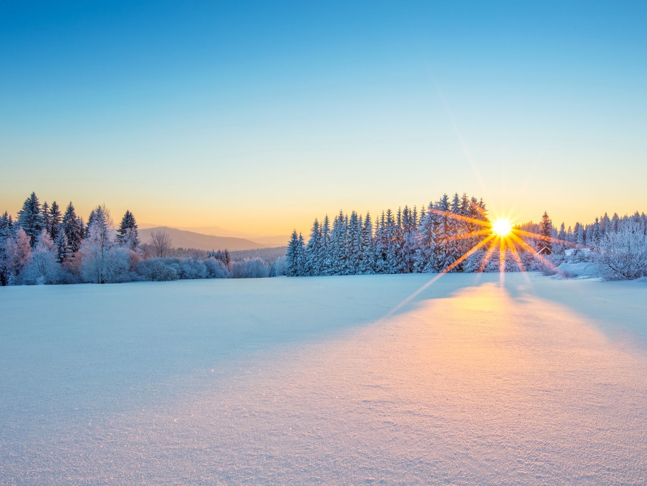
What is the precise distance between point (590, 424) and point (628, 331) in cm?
497

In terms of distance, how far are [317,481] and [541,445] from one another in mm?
1675

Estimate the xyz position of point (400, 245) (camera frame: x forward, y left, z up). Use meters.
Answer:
(47.07, -10.25, -0.30)

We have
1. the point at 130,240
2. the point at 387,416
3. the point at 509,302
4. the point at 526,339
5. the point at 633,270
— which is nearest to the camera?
the point at 387,416

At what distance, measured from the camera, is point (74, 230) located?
48405 mm

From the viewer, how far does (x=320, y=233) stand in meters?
50.1

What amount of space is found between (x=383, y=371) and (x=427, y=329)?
2.89m

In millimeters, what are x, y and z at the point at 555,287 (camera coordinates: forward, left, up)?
(16704, -10792, -2100)

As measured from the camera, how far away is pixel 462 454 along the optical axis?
2.48m

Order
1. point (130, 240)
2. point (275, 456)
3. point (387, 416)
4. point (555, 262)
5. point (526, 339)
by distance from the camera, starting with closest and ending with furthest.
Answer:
point (275, 456), point (387, 416), point (526, 339), point (555, 262), point (130, 240)

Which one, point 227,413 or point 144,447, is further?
point 227,413

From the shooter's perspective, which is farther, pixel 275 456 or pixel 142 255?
pixel 142 255

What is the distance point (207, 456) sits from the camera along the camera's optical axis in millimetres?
2398

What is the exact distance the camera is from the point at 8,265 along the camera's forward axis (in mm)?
35225

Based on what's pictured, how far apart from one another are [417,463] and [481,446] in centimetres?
56

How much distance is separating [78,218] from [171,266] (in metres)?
29.4

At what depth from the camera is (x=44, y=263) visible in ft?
104

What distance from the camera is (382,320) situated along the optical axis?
26.3 feet

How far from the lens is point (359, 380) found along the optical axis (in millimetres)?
3913

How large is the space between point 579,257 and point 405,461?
3355cm

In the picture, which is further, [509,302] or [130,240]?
[130,240]

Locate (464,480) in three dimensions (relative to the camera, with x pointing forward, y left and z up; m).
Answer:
(2.23, -0.88, -1.49)

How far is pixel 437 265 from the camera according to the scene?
40.6m
